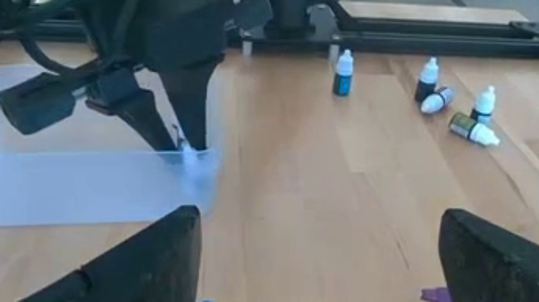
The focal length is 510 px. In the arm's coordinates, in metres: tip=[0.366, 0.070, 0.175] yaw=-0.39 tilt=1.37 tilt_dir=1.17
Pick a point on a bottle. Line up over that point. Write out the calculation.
Bottle: pixel (473, 130)
Going straight down, the gripper lands: below the image
Offset right in the image ≈ 0.187 m
Offset up in the image ≈ 0.339 m
Image right, in the arm's axes = (cos(yaw), sin(yaw)) = (cos(-0.39), sin(-0.39)) = (0.925, -0.380)
Image up, in the arm's axes = (-sin(yaw), cos(yaw)) = (0.380, 0.925)
Move = offset right × image right + offset up × image up = 0.187 × (0.925, -0.380) + 0.339 × (0.380, 0.925) = (0.302, 0.243) m
New position = tip + move = (0.366, 0.070) + (0.302, 0.243) = (0.668, 0.313) m
Length of the move = √(0.302² + 0.243²) = 0.388 m
Lined up already (within 0.02 m)? 0.388 ≥ 0.02, so no
